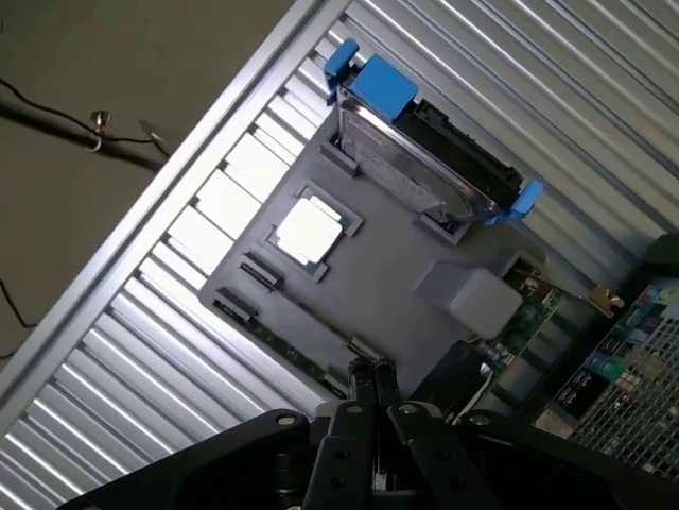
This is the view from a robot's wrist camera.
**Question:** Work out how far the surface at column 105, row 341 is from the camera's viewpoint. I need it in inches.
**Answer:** around 14.2 in

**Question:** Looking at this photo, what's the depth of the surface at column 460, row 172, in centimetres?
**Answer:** around 19.5 cm

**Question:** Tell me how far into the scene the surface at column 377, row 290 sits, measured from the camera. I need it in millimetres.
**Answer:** around 345 mm

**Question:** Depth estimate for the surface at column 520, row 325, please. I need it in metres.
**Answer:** around 0.285 m

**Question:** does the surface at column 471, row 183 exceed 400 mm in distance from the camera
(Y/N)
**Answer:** N

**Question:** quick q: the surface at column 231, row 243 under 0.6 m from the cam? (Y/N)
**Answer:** Y

